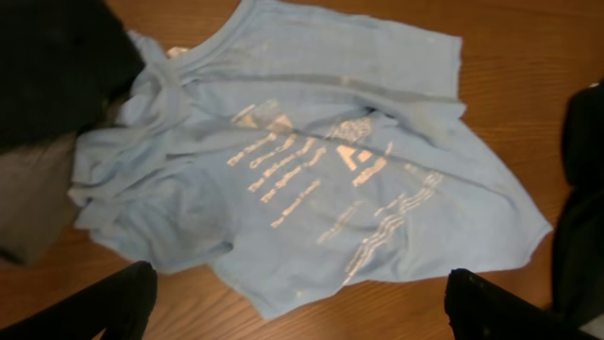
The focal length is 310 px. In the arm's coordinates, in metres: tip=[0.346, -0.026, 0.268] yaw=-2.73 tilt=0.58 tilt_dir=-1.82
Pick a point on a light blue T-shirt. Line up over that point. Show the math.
Light blue T-shirt: at (290, 166)
Going straight down, the gripper lands at: (210, 197)
Gap right in the picture: about 0.097 m
Gap up in the picture: about 0.037 m
Picture right, in the arm's axes = (cos(yaw), sin(yaw)) = (cos(-2.73), sin(-2.73)) = (-0.916, -0.400)
Picture up, in the arm's axes = (-sin(yaw), cos(yaw)) = (0.400, -0.916)
Move = gap right * picture right + gap up * picture up = 0.097 * (-0.916, -0.400) + 0.037 * (0.400, -0.916) = (-0.074, -0.073) m
Goal = tip + move = (0.346, -0.026) + (-0.074, -0.073) = (0.272, -0.099) m
Distance to move = sqrt((-0.074)^2 + (-0.073)^2) = 0.104 m
Lined up before the move (within 0.02 m)? 0.104 >= 0.02, so no
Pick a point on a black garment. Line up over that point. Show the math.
Black garment: at (70, 58)
Going straight down, the gripper lands at: (210, 197)
Gap right in the picture: about -0.101 m
Gap up in the picture: about 0.104 m
Picture right, in the arm's axes = (cos(yaw), sin(yaw)) = (cos(-2.73), sin(-2.73)) = (-0.916, -0.400)
Picture up, in the arm's axes = (-sin(yaw), cos(yaw)) = (0.400, -0.916)
Move = gap right * picture right + gap up * picture up = -0.101 * (-0.916, -0.400) + 0.104 * (0.400, -0.916) = (0.134, -0.055) m
Goal = tip + move = (0.346, -0.026) + (0.134, -0.055) = (0.480, -0.081) m
Distance to move = sqrt(0.134^2 + (-0.055)^2) = 0.145 m
Lined up before the move (within 0.02 m)? 0.145 >= 0.02, so no
